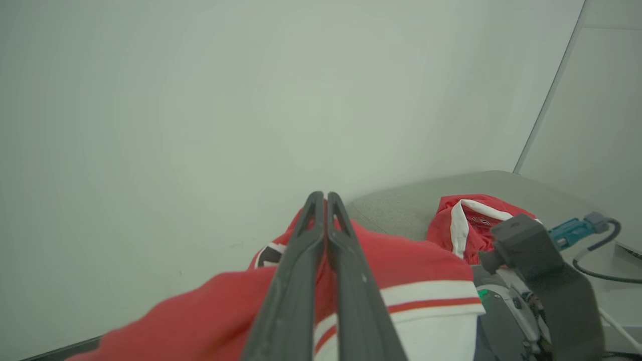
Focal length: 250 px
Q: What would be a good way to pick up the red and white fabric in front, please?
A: Please pinch a raised fold of the fabric gently and lift it slowly so that it doesn't snag.
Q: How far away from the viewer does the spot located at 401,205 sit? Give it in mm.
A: 642 millimetres.
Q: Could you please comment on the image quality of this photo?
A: The image looks somewhat hazy and low in contrast, with a slight greenish tint.
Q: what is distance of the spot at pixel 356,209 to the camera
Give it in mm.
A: 644 millimetres.
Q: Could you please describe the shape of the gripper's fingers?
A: They are long and slender, tapering to narrow tips that meet.
